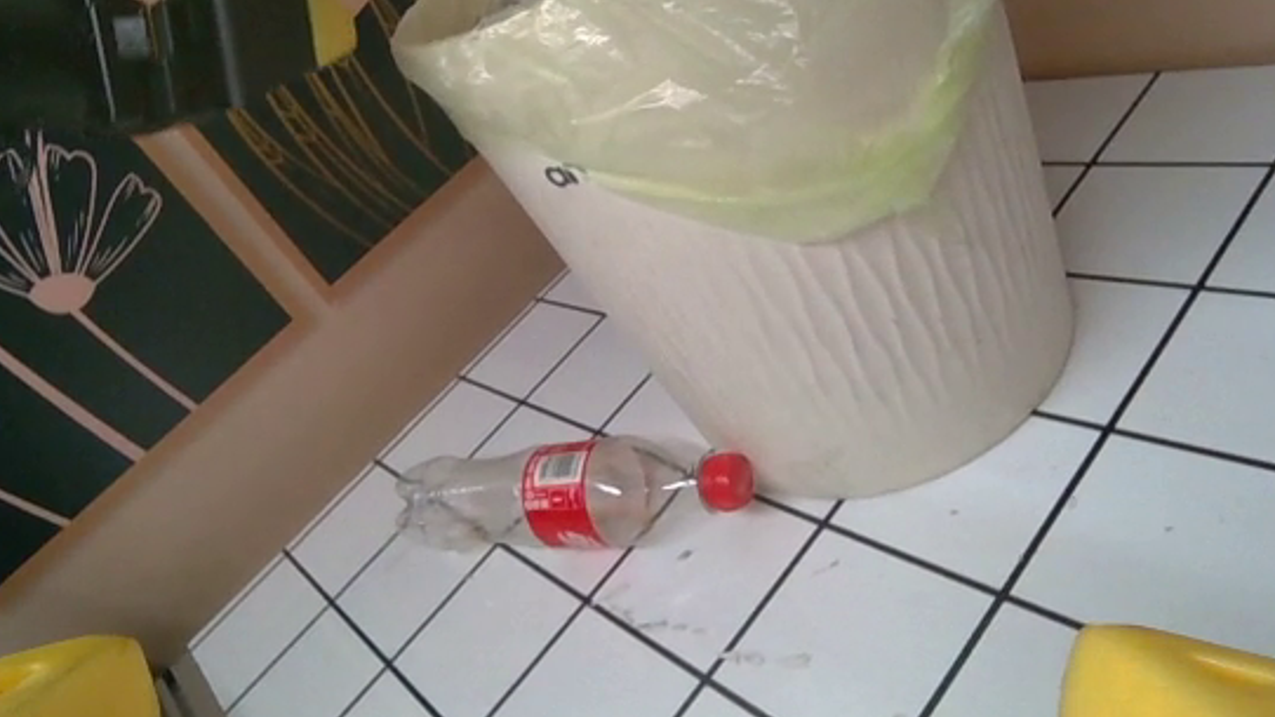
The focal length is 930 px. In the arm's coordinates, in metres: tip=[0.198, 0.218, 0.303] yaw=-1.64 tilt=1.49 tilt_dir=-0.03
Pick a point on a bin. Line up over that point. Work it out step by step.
Bin: at (845, 306)
Spot straight below the gripper: below the picture
Error right in the picture ≈ 0.036 m
Error up in the picture ≈ 0.280 m
Picture right, in the arm's axes = (cos(yaw), sin(yaw)) = (cos(-1.64), sin(-1.64)) = (-0.069, -0.998)
Picture up, in the arm's axes = (-sin(yaw), cos(yaw)) = (0.998, -0.069)
Move = error right × picture right + error up × picture up = 0.036 × (-0.069, -0.998) + 0.280 × (0.998, -0.069) = (0.277, -0.055) m
Goal = tip + move = (0.198, 0.218) + (0.277, -0.055) = (0.475, 0.163) m
Distance to move = √(0.277² + (-0.055)²) = 0.282 m
Already lined up (within 0.02 m)? 0.282 ≥ 0.02, so no
